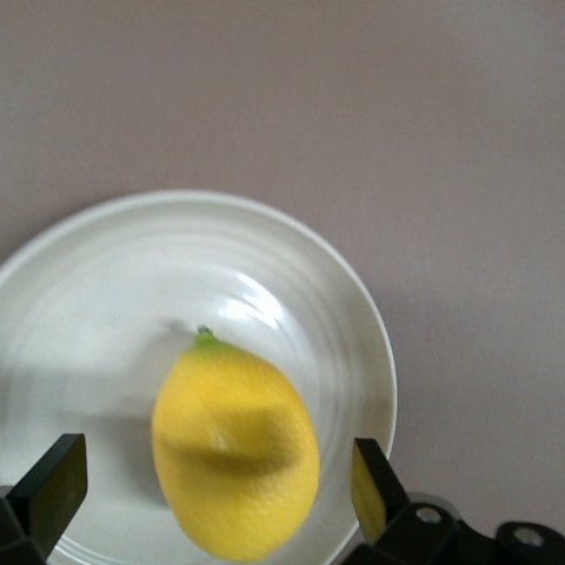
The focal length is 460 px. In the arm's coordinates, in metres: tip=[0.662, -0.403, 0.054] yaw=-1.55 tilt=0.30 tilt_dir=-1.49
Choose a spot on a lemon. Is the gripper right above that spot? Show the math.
Lemon: at (236, 453)
Going straight down, the gripper lands at: (219, 460)
Gap right in the picture ≈ 0.004 m
Gap up in the picture ≈ 0.005 m
Picture right, in the arm's axes = (cos(yaw), sin(yaw)) = (cos(-1.55), sin(-1.55)) = (0.021, -1.000)
Picture up, in the arm's axes = (-sin(yaw), cos(yaw)) = (1.000, 0.021)
Move = gap right × picture right + gap up × picture up = 0.004 × (0.021, -1.000) + 0.005 × (1.000, 0.021) = (0.005, -0.004) m
New position = tip + move = (0.662, -0.403) + (0.005, -0.004) = (0.667, -0.407) m
Distance to move = √(0.005² + (-0.004)²) = 0.006 m
Lined up (within 0.02 m)? 0.006 < 0.02, so yes
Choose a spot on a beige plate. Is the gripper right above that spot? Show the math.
Beige plate: at (45, 328)
Going straight down, the gripper lands at: (219, 460)
Gap right in the picture ≈ -0.061 m
Gap up in the picture ≈ 0.045 m
Picture right, in the arm's axes = (cos(yaw), sin(yaw)) = (cos(-1.55), sin(-1.55)) = (0.021, -1.000)
Picture up, in the arm's axes = (-sin(yaw), cos(yaw)) = (1.000, 0.021)
Move = gap right × picture right + gap up × picture up = -0.061 × (0.021, -1.000) + 0.045 × (1.000, 0.021) = (0.044, 0.062) m
New position = tip + move = (0.662, -0.403) + (0.044, 0.062) = (0.706, -0.341) m
Distance to move = √(0.044² + 0.062²) = 0.076 m
Lined up (within 0.02 m)? 0.076 ≥ 0.02, so no
